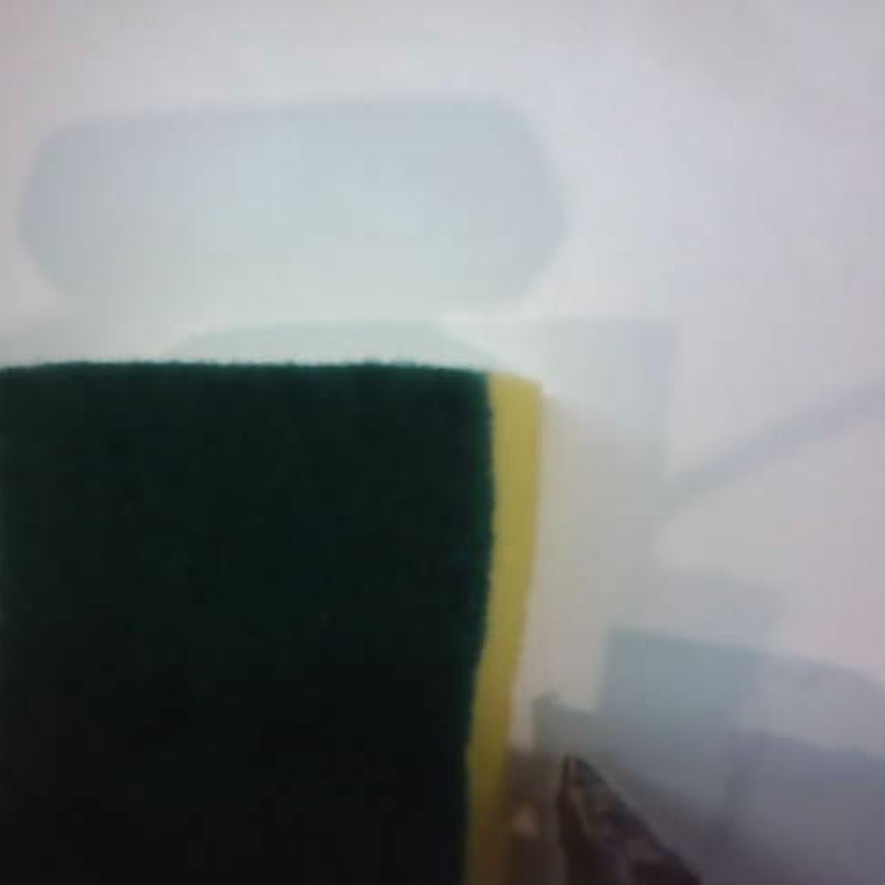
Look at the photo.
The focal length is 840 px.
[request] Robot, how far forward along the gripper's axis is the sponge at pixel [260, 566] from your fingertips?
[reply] approx. 0.6 inches
